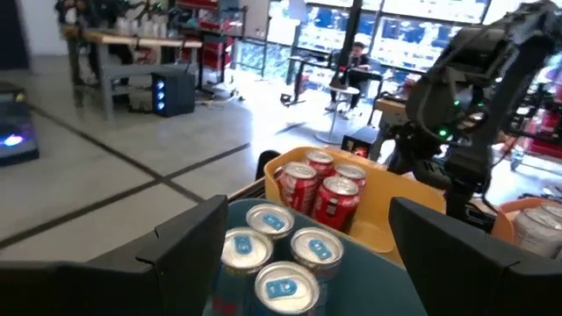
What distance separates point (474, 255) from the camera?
0.065 metres

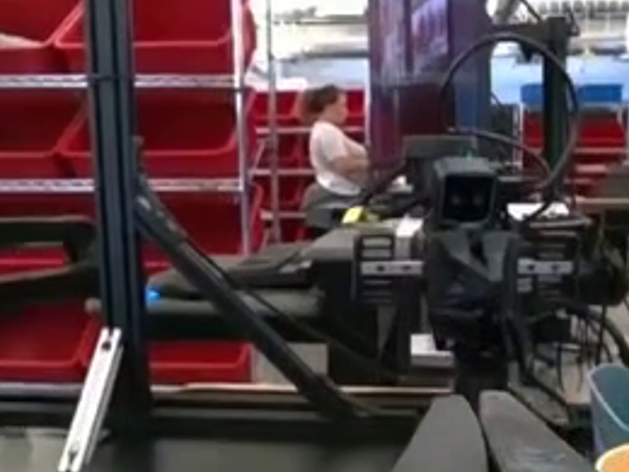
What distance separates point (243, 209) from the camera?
2.671 metres

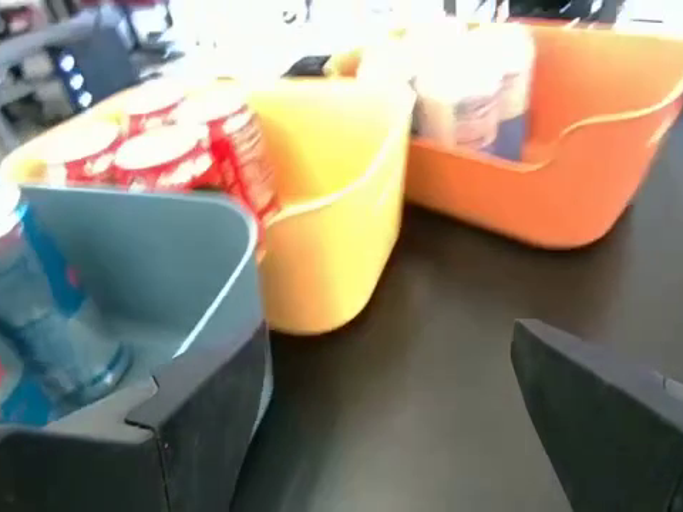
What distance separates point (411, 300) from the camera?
0.342 metres

